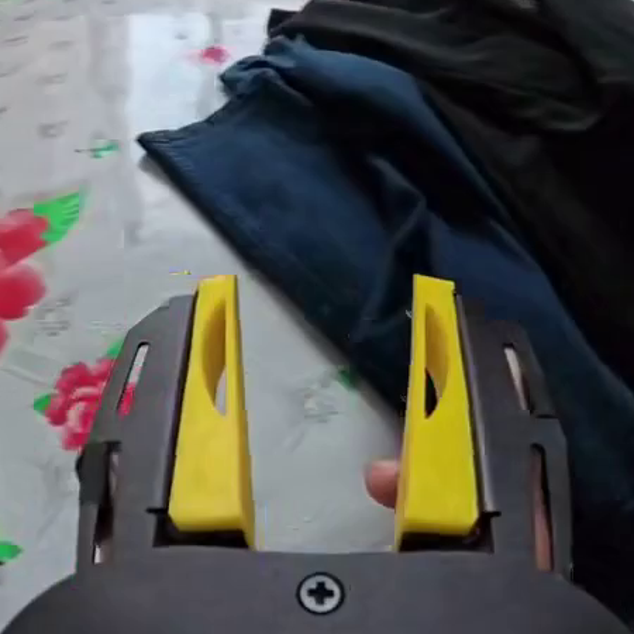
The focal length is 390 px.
<question>Determine the additional camera distance of the point at [47, 286] over the point at [71, 429].</question>
<answer>2.2 in more distance.</answer>
<question>Quick sanity check: the point at [114, 127] more than 30 in out from the camera? (Y/N)</question>
<answer>N</answer>
<question>Not the pixel distance, the real one: how far is the point at [514, 154] from the point at [71, 429]?</question>
<answer>roughly 21.2 in</answer>
<question>Work out how far the point at [336, 359] is from the camera's viewpoint.</question>
<answer>15.5 in from the camera.</answer>
